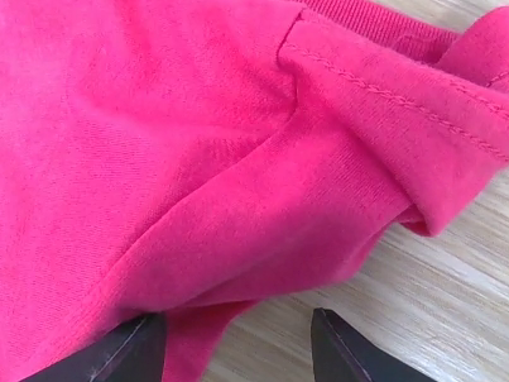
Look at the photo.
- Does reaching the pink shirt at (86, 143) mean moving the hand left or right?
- Left
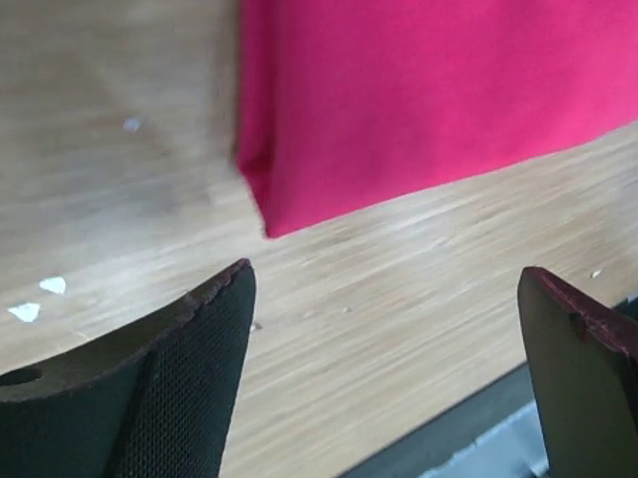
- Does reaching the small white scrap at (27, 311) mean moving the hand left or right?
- Left
